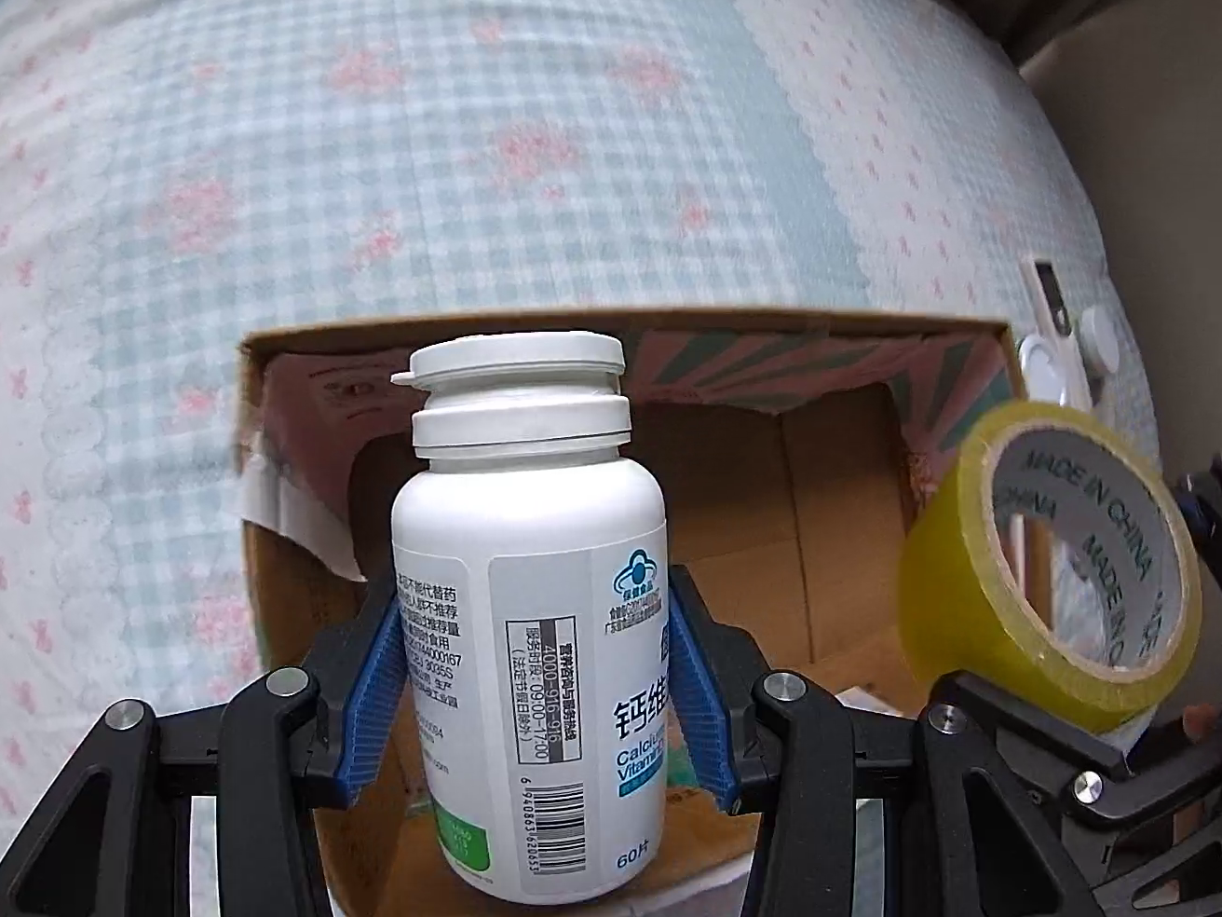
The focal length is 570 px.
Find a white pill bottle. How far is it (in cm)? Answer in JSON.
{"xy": [528, 607], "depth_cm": 7.4}
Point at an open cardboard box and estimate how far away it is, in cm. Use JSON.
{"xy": [259, 567], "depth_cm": 12.3}
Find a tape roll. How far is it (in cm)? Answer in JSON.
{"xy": [968, 607], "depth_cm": 9.6}
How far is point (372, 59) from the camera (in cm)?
26.0
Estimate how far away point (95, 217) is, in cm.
21.2
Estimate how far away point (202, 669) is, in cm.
19.3
